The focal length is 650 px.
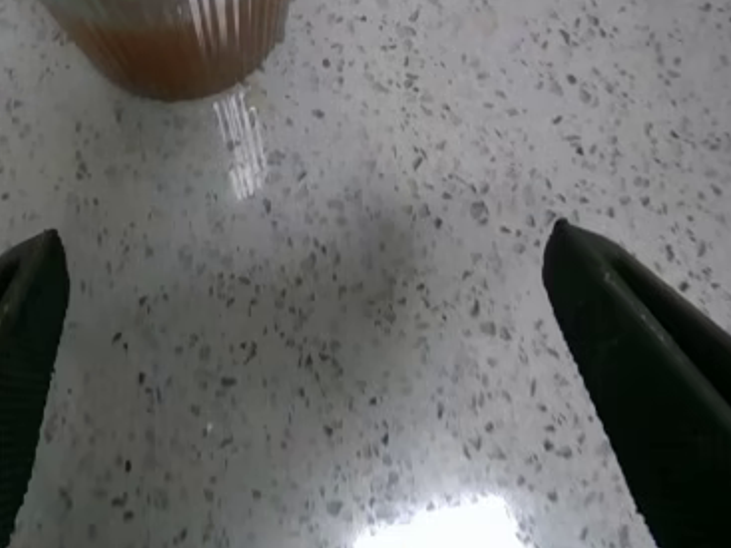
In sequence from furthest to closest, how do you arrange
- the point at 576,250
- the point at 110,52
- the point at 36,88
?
the point at 36,88, the point at 110,52, the point at 576,250

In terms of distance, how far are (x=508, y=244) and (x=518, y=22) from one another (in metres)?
0.072

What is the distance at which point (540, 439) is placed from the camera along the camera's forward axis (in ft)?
0.647

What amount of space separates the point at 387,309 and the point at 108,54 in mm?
106

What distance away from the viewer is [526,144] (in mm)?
209

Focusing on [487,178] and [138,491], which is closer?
[138,491]

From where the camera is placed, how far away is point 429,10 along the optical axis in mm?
211

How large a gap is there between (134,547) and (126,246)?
0.289ft

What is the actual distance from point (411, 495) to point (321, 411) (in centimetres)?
3.5

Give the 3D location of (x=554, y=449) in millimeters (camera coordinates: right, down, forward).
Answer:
(53, 51, 197)

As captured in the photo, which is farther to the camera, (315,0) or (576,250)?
(315,0)

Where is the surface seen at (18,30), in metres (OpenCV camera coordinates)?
(-0.111, -0.079, 0.191)

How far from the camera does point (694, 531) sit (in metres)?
0.091

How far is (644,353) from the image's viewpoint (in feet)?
0.329

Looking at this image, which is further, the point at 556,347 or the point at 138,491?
the point at 556,347

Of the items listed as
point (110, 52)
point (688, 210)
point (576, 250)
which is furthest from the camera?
point (688, 210)

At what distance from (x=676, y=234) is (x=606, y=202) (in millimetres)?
23

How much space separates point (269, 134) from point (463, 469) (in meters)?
0.115

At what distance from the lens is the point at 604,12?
219mm

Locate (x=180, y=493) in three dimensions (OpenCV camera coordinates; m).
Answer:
(-0.054, 0.064, 0.180)

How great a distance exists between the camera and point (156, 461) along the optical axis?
0.590 feet

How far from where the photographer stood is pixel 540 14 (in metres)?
0.216

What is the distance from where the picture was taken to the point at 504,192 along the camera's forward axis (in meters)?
0.206
